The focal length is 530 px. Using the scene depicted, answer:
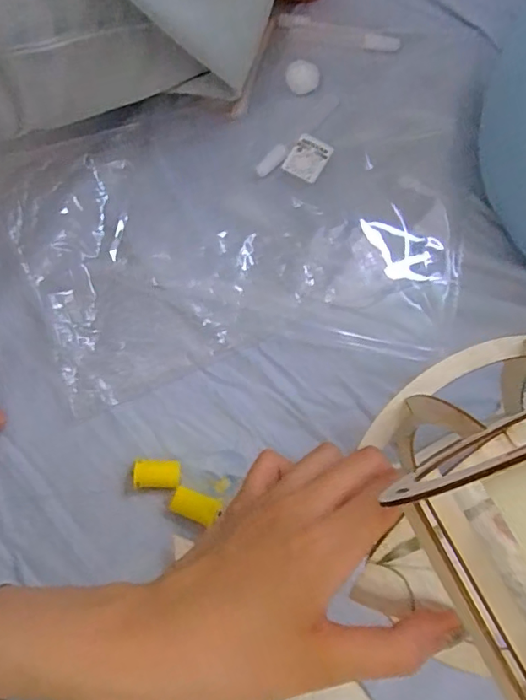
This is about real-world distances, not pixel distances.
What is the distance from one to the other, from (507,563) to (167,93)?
1.345 ft

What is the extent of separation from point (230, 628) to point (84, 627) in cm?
6.2

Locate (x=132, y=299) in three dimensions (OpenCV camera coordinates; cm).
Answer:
(-9.9, -3.9, 39.9)

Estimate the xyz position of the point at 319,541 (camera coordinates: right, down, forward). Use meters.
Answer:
(0.024, 0.082, 0.234)

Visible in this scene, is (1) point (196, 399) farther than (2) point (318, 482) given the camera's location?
Yes

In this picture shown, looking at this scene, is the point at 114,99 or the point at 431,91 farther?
the point at 431,91

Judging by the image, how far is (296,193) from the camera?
16.88 inches

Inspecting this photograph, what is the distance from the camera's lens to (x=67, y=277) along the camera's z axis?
39.6cm

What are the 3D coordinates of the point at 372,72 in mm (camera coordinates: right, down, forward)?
(98, -250, 467)

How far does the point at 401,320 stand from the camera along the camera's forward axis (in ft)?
1.330

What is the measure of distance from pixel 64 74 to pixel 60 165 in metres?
0.092

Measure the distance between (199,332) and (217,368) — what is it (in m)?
0.030

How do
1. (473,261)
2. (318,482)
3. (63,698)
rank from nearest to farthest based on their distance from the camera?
(63,698) < (318,482) < (473,261)

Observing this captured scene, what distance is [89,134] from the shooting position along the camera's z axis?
0.425 meters

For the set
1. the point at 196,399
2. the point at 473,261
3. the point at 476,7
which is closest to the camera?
the point at 196,399

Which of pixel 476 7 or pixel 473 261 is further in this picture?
pixel 476 7

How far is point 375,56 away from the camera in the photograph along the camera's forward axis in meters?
0.473

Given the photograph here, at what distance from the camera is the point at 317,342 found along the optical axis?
40.3 centimetres

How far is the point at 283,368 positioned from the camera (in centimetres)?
39.9

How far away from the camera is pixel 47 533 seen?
366 millimetres

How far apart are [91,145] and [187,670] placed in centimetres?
37.7

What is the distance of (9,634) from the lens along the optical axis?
8.76 inches

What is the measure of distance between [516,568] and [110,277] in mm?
317
